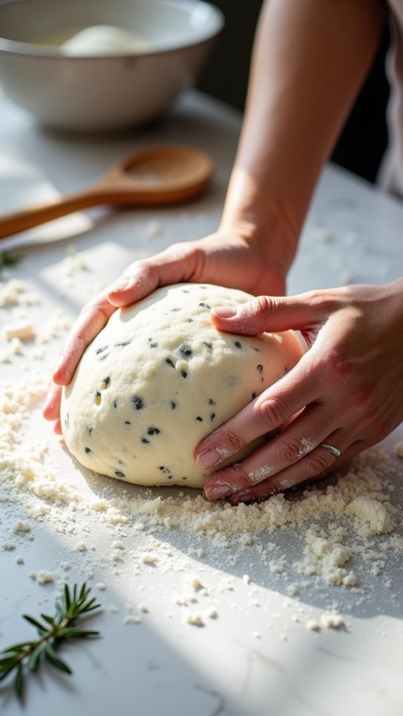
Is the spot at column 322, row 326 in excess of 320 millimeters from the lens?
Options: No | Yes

Yes

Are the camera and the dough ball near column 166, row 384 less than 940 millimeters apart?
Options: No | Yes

Yes

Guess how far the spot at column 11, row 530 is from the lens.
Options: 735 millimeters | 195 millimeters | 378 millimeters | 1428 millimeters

735 millimeters

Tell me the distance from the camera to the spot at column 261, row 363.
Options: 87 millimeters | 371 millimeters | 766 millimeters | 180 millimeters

766 millimeters

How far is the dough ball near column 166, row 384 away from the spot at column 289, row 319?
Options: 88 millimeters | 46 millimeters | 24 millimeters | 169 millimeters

88 millimeters

